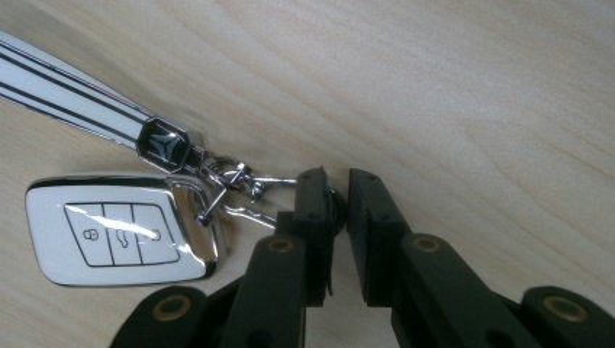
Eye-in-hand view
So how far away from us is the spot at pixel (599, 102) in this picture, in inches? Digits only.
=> 4.1
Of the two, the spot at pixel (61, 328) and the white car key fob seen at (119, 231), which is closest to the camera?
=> white car key fob seen at (119, 231)
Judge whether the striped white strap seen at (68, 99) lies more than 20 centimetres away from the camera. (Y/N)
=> N
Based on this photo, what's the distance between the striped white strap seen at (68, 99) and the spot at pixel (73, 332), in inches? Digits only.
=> 3.8
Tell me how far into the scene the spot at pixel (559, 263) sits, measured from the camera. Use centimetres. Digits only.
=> 11.1
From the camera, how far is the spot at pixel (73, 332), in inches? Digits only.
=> 5.1
